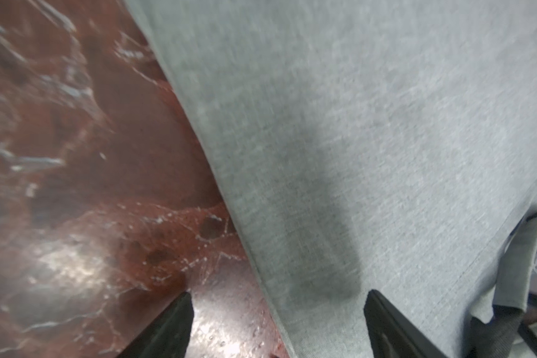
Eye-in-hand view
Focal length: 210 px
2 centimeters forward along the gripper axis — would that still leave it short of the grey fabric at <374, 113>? yes
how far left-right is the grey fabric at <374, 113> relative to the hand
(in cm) right 4.4
